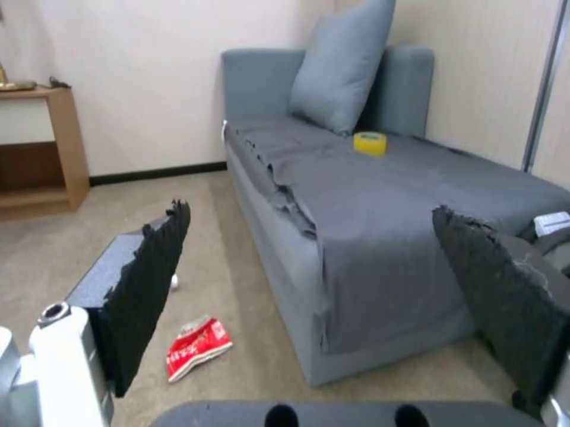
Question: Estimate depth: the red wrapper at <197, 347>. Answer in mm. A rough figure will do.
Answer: 755 mm

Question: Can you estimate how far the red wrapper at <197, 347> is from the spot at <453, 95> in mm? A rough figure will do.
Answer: 1139 mm

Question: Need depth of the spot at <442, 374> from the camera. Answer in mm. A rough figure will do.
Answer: 716 mm

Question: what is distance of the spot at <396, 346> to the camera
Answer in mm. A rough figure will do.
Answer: 722 mm

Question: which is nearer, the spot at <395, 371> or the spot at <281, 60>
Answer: the spot at <395, 371>

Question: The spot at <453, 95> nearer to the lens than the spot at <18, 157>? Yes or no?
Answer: yes

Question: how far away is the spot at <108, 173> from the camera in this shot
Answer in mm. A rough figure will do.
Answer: 1741 mm

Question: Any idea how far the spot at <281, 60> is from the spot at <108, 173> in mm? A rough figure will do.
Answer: 1169 mm

